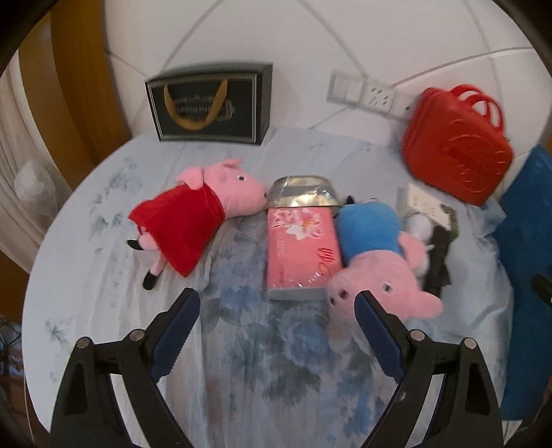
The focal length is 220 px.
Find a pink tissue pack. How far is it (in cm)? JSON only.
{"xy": [301, 249], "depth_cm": 24.1}
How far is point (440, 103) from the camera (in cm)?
28.6
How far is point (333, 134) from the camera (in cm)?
52.4
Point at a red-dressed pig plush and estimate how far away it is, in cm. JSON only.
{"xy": [193, 221], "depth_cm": 25.2}
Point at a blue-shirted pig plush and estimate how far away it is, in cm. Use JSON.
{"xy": [376, 262], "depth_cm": 20.1}
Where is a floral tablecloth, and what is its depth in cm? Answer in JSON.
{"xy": [276, 362], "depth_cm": 21.5}
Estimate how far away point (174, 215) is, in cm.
23.5
